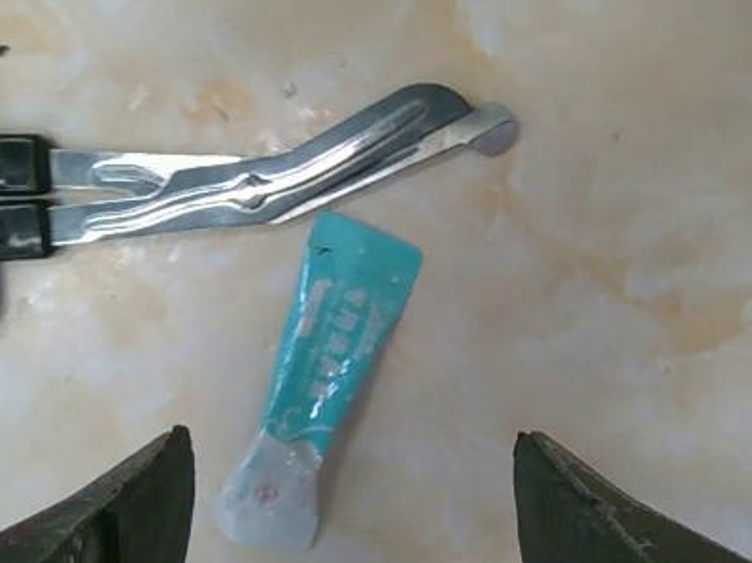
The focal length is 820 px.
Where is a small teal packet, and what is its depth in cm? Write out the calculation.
Location: (359, 263)
Edge pixels: (250, 542), (373, 229)
Size in pixels = sqrt((373 - 250)^2 + (542 - 229)^2) = 336 px
Actual size ≈ 7.5 cm
Depth = focal length * actual size / size in pixels = 820 * 7.5 / 336 = 18.3 cm
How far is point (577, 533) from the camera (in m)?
0.107
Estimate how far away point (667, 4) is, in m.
0.166
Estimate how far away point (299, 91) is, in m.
0.171
